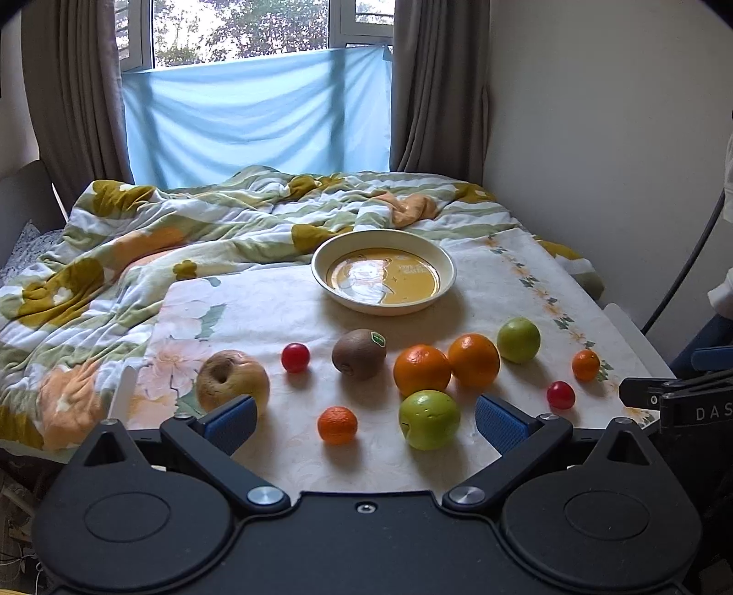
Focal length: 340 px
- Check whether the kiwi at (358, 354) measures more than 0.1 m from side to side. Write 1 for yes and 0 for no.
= 0
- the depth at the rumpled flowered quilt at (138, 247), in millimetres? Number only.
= 803
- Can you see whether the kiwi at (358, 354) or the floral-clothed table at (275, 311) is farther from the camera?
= floral-clothed table
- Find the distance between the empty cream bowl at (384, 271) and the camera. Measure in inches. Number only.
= 19.3
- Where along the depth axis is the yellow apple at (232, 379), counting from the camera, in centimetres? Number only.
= 27.2
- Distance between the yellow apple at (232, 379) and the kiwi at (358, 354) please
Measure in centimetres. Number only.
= 12.2
